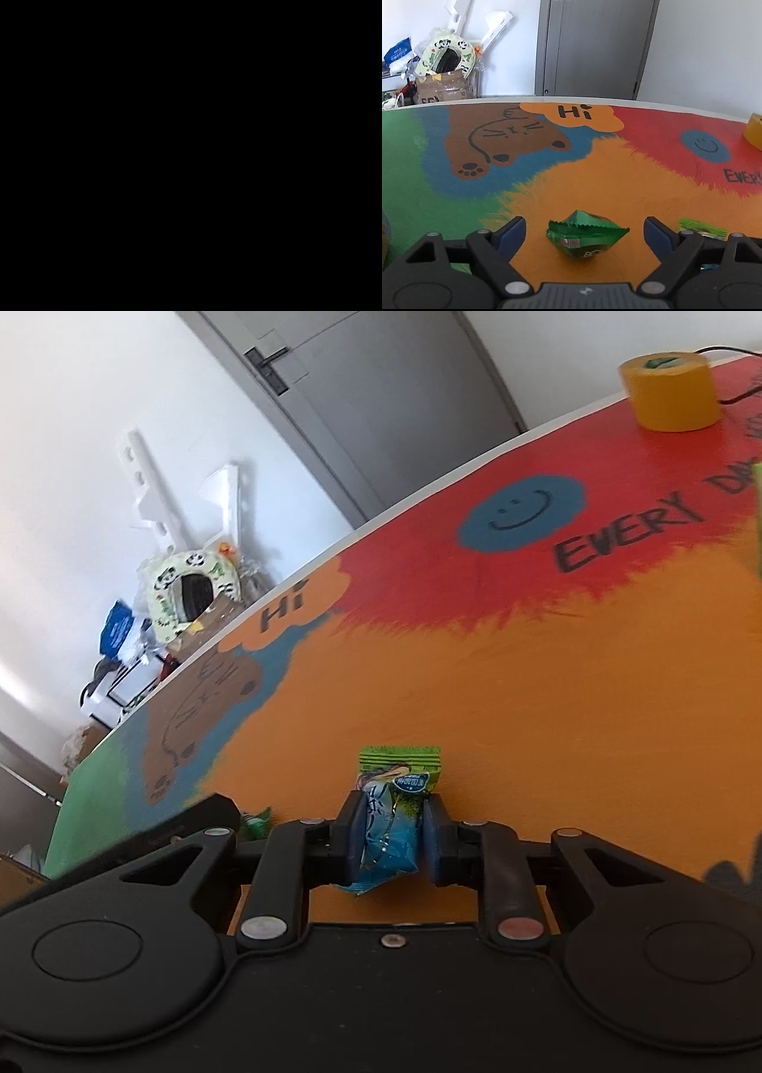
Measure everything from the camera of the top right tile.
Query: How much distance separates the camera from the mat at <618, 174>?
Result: About 26.0 centimeters from the camera.
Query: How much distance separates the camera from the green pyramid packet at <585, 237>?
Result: About 14.2 centimeters from the camera.
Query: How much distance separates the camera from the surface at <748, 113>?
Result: About 76.5 centimeters from the camera.
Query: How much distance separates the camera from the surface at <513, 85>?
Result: About 177.1 centimeters from the camera.
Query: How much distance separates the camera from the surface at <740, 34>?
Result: About 73.9 centimeters from the camera.
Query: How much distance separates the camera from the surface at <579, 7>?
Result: About 144.8 centimeters from the camera.
